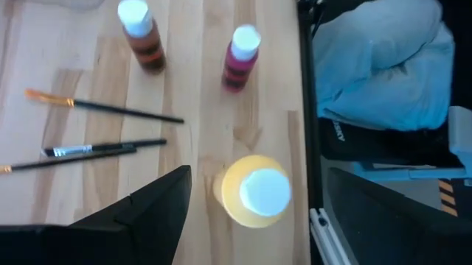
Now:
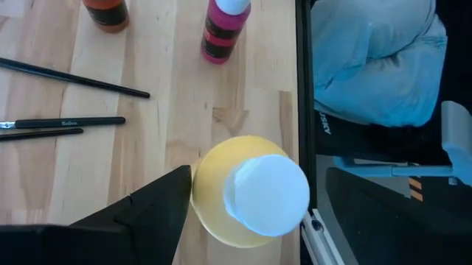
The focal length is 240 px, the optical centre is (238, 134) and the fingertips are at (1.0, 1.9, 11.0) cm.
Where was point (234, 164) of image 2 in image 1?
[244, 176]
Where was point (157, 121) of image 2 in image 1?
[190, 141]
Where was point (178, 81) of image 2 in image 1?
[205, 108]
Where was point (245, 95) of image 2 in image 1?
[259, 116]
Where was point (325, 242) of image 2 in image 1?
[330, 237]
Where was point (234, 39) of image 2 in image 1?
[247, 75]
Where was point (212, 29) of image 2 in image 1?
[229, 69]
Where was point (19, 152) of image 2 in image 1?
[94, 168]
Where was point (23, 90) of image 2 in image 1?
[95, 123]
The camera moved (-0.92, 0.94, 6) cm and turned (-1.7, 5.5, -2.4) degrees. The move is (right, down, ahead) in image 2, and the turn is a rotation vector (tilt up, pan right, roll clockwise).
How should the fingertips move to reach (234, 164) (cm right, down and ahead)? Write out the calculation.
In image 1: (244, 176)
Lens distortion: small, but the parallax is too slight for a reliable depth
Estimated depth: about 10.0 cm
Right of the camera = (x - centre x) * depth / focal length = (234 - 238) * 10.0 / 240 = -0.2 cm
Down from the camera = (y - centre y) * depth / focal length = (164 - 134) * 10.0 / 240 = 1.2 cm
Offset = (right, down, depth) - fingertips = (-0.2, 1.2, 10.0) - (1.0, 1.9, 11.0) = (-1.2, -0.7, -1.0) cm
Between the fingers? yes
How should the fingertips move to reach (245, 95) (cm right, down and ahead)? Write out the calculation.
In image 1: (259, 116)
Lens distortion: small
With the camera's turn undone = (259, 116) rotated by (1.7, -5.5, 2.4) degrees = (237, 109)
Disparity in y = 109 - 95 = 14 px
Pixels from centre = 109 - 134 = -25 px
Depth = (focal length * move down - pixels from centre * move ahead) / disparity = (240 * 0.94 - (-25) * 6) / 14 = (225.6 - (-150)) / 14 = 375.6 / 14 = 26.8 cm
Right of the camera = (x - centre x) * depth / focal length = (245 - 238) * 26.8 / 240 = 0.8 cm
Down from the camera = (y - centre y) * depth / focal length = (95 - 134) * 26.8 / 240 = -4.4 cm
Offset = (right, down, depth) - fingertips = (0.8, -4.4, 26.8) - (1.0, 1.9, 11.0) = (-0.2, -6.3, 15.8) cm
Between the fingers? no
